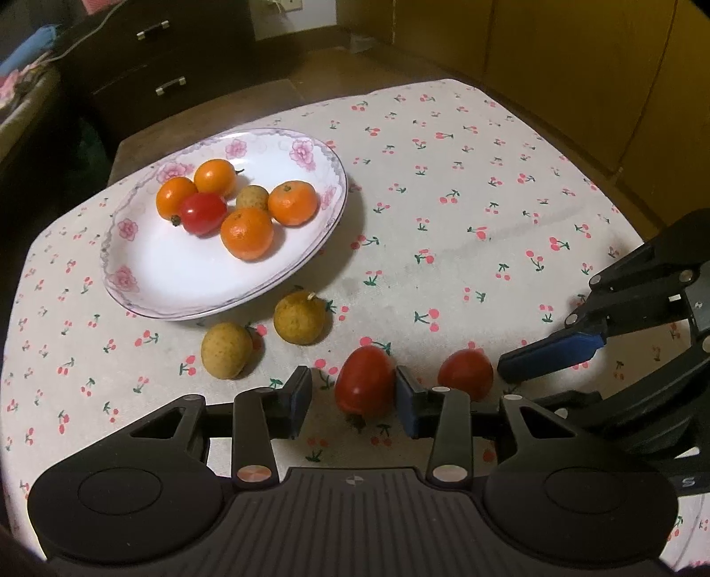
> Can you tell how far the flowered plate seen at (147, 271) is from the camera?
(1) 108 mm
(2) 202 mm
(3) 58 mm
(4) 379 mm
2
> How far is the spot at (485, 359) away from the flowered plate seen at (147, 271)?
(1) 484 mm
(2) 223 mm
2
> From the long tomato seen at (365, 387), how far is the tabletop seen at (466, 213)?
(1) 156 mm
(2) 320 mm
1
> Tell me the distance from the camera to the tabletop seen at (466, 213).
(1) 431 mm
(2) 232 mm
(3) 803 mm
2
